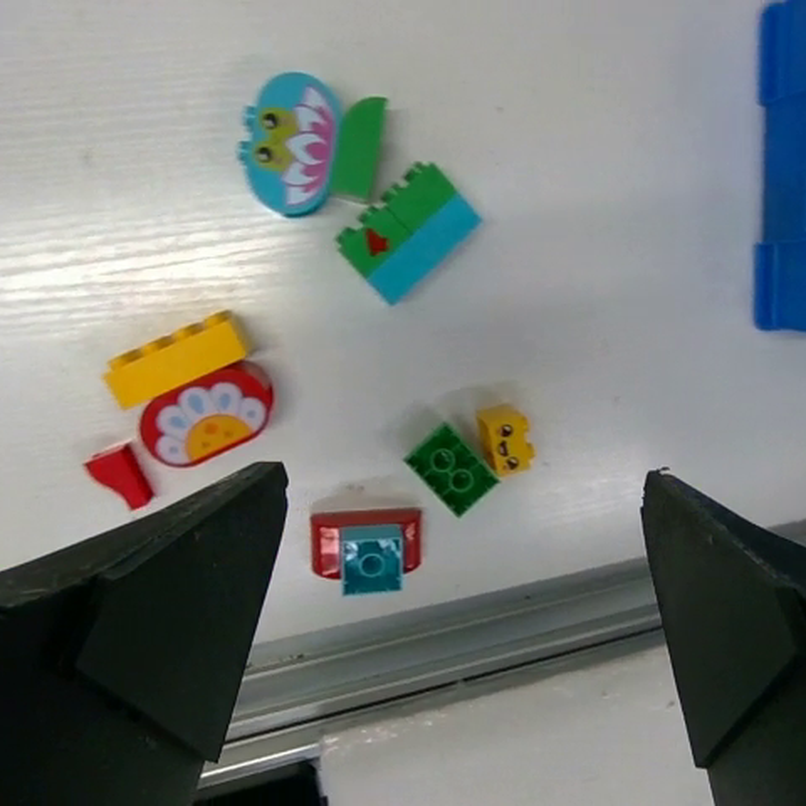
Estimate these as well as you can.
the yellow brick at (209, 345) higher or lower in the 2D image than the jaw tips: higher
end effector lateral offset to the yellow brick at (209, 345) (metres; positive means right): -0.128
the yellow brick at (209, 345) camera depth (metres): 0.313
